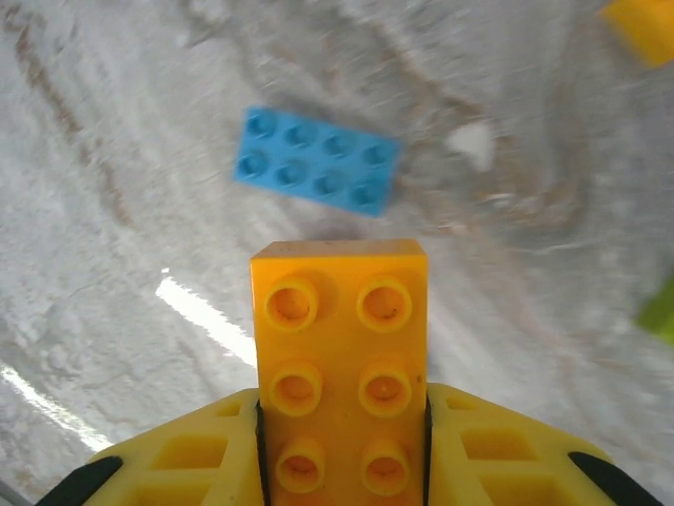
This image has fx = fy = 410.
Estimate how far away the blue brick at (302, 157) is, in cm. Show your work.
True span ≈ 6.3 cm
Endpoints: (241, 142), (391, 180)
Span in the image = √((391 − 241)² + (180 − 142)²) = 155 px
Depth = focal length × true span / span in the image = 410 × 6.3 / 155 = 16.7 cm
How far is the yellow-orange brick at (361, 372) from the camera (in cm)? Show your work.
True span ≈ 3.1 cm
Endpoints: (258, 372), (425, 372)
Span in the image = 425 − 258 = 167 px
Depth = focal length × true span / span in the image = 410 × 3.1 / 167 = 7.6 cm
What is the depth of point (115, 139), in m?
0.194
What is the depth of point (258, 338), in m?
0.077
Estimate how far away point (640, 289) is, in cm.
17.9
